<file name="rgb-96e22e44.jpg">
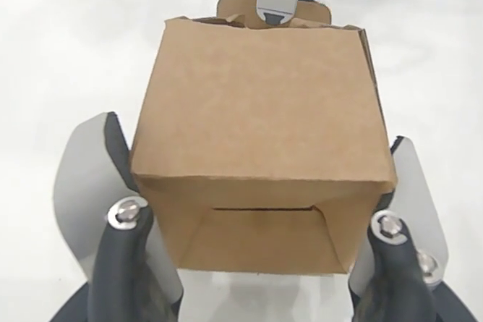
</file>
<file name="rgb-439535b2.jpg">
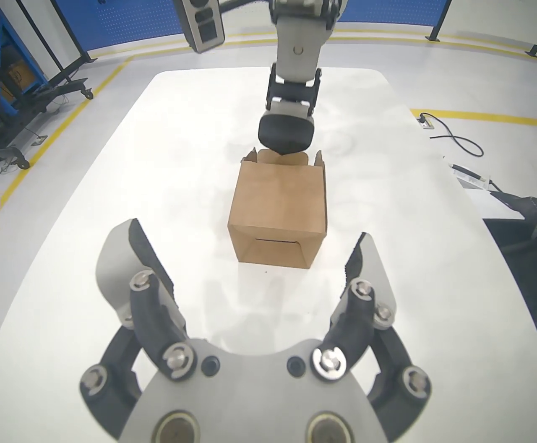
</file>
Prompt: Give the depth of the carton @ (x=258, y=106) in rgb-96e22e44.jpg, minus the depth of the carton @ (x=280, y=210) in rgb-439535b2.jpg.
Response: -2.1 inches

